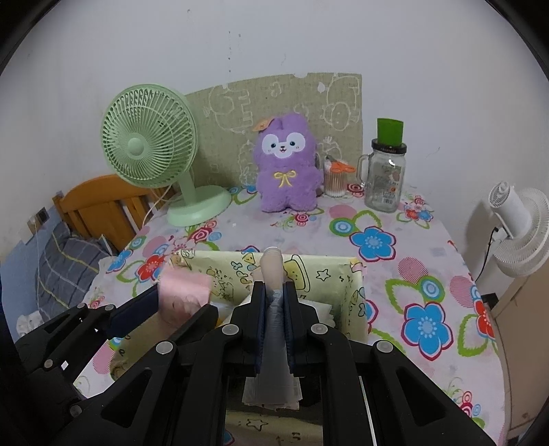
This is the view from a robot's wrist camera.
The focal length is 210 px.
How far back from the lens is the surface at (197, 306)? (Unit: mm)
129
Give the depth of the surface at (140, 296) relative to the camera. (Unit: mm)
120
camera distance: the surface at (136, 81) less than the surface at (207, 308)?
no
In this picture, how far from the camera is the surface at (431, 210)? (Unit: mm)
375
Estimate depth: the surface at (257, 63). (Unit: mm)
363
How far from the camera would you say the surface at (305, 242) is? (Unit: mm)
356
